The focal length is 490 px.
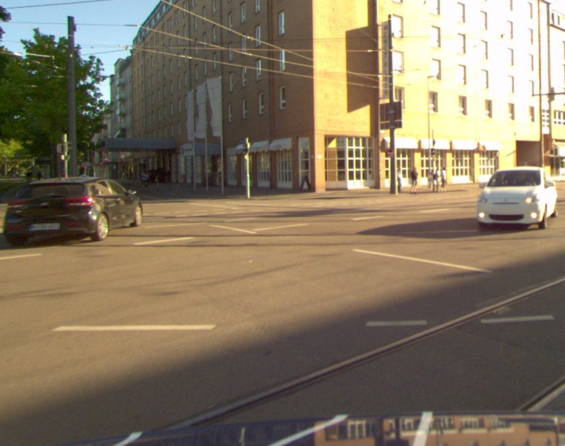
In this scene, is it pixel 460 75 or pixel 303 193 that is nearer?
pixel 303 193

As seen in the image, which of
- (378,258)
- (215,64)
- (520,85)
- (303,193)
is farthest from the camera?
(215,64)

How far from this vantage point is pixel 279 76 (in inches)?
1470

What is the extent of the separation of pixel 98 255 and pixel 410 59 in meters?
30.9

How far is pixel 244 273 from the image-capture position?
8433mm

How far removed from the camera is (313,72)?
32.1m

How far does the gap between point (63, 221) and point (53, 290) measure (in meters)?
3.98

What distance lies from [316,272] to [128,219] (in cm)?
761

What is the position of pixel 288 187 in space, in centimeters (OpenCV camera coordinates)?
(77, -265, 3741)

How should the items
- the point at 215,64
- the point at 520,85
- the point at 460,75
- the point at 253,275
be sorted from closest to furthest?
the point at 253,275
the point at 460,75
the point at 520,85
the point at 215,64

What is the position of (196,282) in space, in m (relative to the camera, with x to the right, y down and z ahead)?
(-1.12, 0.84, 7.98)

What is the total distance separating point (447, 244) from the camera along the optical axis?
9719 mm

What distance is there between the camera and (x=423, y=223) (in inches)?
523

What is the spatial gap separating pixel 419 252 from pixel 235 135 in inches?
1537

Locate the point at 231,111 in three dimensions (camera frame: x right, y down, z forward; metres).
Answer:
(-4.25, -10.47, 47.94)

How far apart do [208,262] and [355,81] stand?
27.0m

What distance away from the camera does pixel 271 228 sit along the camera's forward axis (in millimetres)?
14017

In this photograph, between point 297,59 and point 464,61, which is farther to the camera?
point 464,61

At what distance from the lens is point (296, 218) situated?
16651 mm

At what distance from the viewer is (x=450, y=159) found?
128 feet

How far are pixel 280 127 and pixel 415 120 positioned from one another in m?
10.3

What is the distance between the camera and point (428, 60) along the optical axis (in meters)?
36.9

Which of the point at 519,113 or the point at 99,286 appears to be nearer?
the point at 99,286
